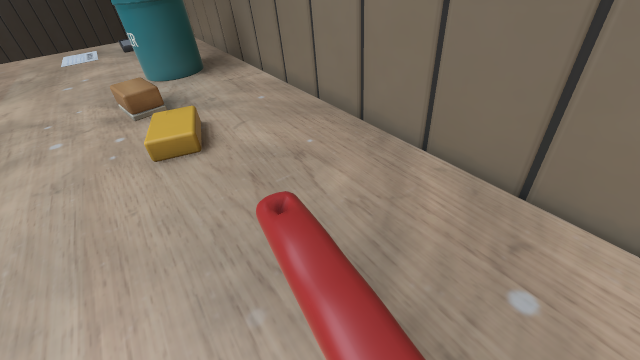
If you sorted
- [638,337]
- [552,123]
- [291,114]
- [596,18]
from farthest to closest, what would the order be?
[291,114], [552,123], [596,18], [638,337]

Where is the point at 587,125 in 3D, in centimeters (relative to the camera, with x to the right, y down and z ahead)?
(16.4, -3.3, 18.2)

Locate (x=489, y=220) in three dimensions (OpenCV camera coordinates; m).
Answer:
(0.118, 0.028, 0.206)

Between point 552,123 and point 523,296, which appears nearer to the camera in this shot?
point 523,296

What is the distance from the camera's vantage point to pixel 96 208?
254mm

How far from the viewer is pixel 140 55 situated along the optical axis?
20.06 inches

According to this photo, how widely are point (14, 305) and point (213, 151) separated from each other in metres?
0.19

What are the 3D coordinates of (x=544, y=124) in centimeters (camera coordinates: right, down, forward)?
(15.3, -3.8, 20.2)

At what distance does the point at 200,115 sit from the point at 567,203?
396 millimetres

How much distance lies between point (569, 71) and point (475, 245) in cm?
12.0

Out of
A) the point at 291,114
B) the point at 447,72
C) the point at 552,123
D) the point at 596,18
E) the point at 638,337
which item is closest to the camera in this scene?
the point at 638,337

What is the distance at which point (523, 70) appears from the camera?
0.20 m

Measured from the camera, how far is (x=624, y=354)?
0.14 meters

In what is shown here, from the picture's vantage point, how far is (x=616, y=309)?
15.1 cm

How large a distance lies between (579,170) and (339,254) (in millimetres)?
190

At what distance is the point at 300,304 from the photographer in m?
0.10

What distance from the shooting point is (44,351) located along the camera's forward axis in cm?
15.8

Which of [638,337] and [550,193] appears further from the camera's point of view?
[550,193]

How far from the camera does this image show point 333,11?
0.33 meters

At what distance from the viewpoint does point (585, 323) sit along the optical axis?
147 millimetres

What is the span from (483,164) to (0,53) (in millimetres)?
3180

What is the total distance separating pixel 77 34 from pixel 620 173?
124.20 inches

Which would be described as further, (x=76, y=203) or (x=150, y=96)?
(x=150, y=96)
